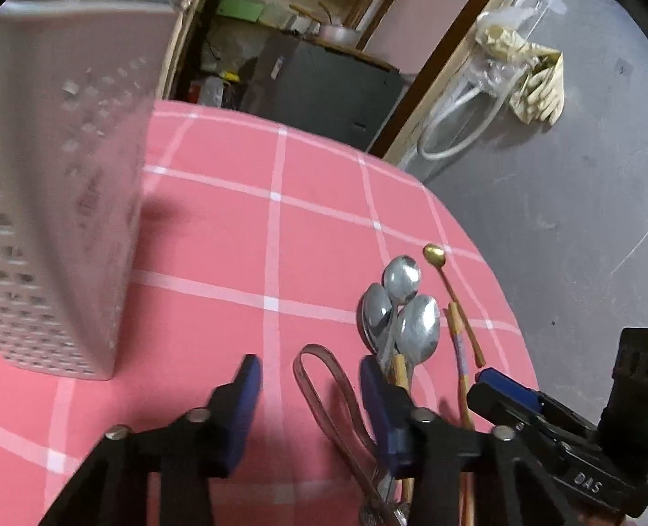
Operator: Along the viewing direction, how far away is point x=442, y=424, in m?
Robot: 0.071 m
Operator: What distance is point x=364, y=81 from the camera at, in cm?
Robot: 94.0 cm
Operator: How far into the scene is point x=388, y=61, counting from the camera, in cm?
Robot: 112.8 cm
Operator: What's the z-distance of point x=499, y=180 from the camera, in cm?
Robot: 63.9 cm
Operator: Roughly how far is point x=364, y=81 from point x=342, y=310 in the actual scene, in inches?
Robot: 42.4 in
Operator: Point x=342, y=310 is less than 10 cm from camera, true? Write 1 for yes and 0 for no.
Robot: 0
